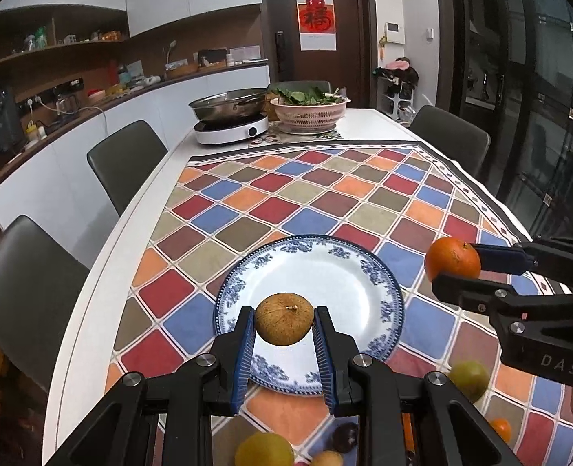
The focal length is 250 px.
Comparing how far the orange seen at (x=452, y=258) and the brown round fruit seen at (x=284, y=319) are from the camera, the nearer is the brown round fruit.
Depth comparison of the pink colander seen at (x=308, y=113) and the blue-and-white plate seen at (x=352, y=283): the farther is the pink colander.
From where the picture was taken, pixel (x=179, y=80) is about 1.527 m away.
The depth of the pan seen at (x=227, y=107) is 0.662 m.
